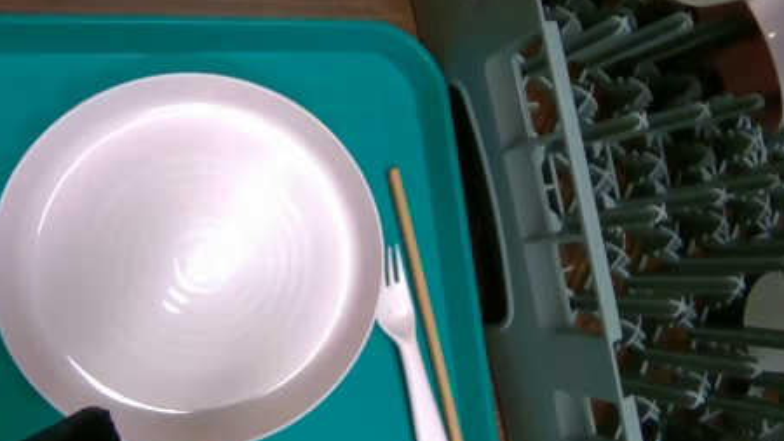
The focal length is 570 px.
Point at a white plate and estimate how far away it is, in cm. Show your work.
Position in the image: (189, 248)
Edge pixels: (14, 174), (361, 348)
Apparent size = sqrt((361 - 14)^2 + (348 - 174)^2) = 388 px
True size: about 18.5 cm
Distance = focal length * true size / apparent size = 570 * 18.5 / 388 = 27.2 cm
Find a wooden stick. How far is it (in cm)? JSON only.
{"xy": [394, 173], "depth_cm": 33.8}
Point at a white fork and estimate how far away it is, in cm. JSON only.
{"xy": [394, 305], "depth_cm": 33.0}
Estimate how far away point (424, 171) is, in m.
0.350
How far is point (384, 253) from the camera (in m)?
0.317
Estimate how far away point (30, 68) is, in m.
0.272
